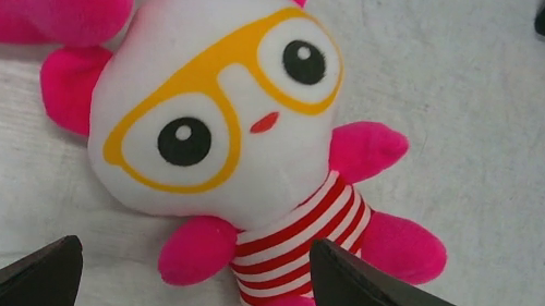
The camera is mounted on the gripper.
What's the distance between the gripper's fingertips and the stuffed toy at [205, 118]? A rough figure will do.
~2 in
